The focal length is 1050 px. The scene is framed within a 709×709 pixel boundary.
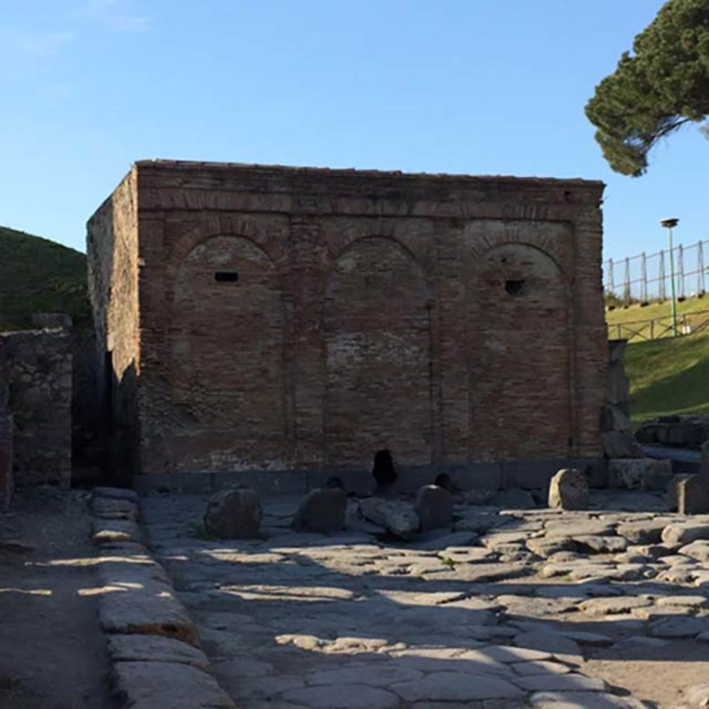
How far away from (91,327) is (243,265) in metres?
6.14

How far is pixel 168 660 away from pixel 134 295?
11.0 metres

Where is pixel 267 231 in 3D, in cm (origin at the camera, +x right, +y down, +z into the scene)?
(-130, -184, 1574)

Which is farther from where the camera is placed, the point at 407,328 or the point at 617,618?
the point at 407,328

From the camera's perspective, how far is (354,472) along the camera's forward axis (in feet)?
51.9

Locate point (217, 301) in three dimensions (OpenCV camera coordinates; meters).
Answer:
(-2.03, -0.78, 15.52)

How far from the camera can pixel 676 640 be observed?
6.46 m

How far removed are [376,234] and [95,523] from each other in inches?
293

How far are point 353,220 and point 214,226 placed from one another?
2.17 meters

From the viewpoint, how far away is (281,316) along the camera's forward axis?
15.8 m

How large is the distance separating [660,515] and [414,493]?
454cm

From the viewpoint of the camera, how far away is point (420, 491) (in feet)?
39.1

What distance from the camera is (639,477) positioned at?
52.8 feet

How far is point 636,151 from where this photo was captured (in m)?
27.1

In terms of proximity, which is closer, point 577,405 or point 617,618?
point 617,618

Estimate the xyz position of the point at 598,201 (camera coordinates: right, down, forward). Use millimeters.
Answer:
(4077, -2550, 17531)

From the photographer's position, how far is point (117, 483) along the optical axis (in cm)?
1648

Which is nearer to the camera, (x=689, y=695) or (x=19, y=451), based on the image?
(x=689, y=695)

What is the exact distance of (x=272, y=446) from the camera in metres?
15.5

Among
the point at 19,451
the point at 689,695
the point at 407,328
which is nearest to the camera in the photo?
the point at 689,695

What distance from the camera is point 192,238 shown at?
15.4 meters

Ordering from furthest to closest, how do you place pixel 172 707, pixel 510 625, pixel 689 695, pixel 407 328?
pixel 407 328
pixel 510 625
pixel 689 695
pixel 172 707

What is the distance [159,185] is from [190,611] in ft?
30.5
